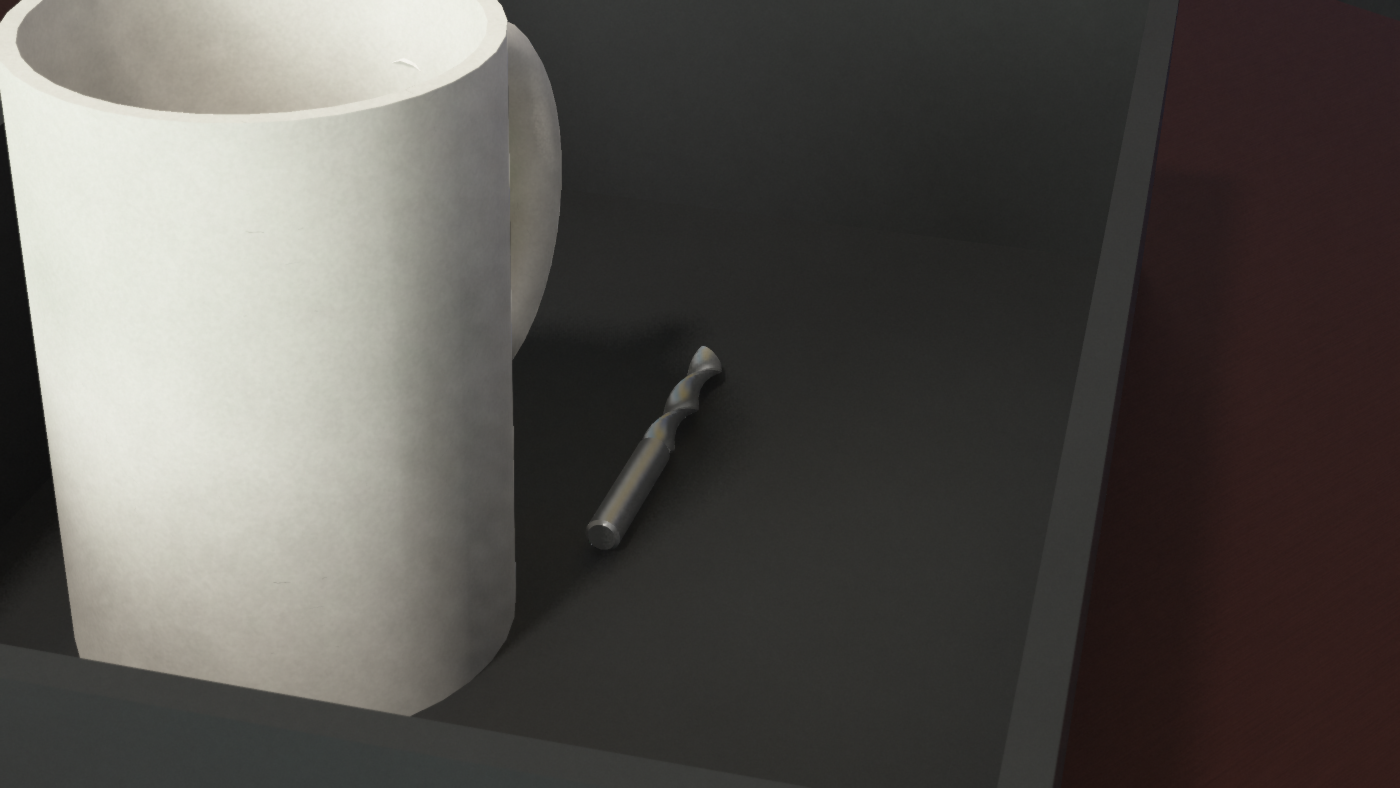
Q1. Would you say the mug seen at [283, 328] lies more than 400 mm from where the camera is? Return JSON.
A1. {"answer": false}

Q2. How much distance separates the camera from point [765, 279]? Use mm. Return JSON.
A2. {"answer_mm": 503}

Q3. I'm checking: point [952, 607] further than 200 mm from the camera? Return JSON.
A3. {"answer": true}

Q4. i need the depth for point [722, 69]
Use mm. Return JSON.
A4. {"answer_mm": 517}

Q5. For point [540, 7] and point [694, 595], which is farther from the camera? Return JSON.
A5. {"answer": "point [540, 7]"}

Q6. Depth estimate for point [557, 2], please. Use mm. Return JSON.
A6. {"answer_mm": 518}

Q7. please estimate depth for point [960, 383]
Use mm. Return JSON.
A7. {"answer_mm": 464}

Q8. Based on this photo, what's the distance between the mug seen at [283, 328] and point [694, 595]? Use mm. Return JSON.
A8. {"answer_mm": 105}

